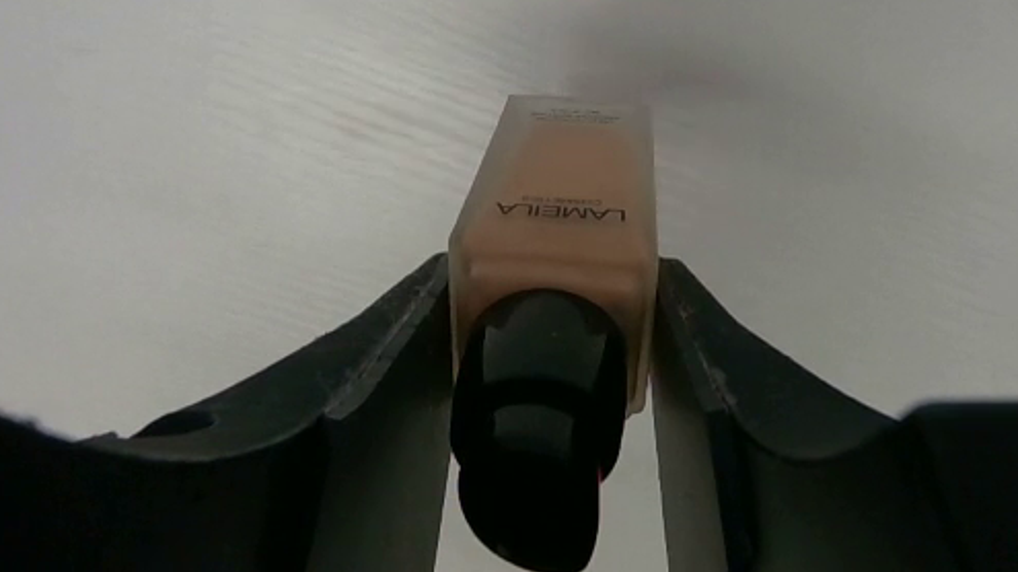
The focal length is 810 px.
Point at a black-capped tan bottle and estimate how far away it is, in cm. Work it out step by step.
Location: (558, 217)
Endpoints: (455, 335), (648, 335)
Size in pixels = 648 - 455 = 193 px
Real size ≈ 2.9 cm
Distance = focal length * real size / size in pixels = 810 * 2.9 / 193 = 12.2 cm
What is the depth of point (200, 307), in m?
0.24
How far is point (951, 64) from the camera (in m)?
0.20
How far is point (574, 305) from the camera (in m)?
0.11
